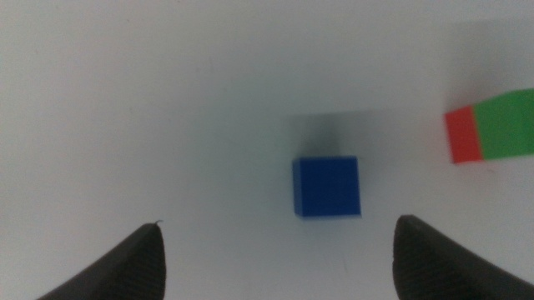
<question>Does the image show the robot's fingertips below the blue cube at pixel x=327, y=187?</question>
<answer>Yes.</answer>
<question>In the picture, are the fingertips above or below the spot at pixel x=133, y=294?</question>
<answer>The fingertips appear above the spot at pixel x=133, y=294 in the picture.</answer>
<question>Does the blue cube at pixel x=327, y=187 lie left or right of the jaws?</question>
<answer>It's right for the blue cube at pixel x=327, y=187.</answer>
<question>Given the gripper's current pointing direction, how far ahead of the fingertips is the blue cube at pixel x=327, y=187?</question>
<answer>191 mm.</answer>
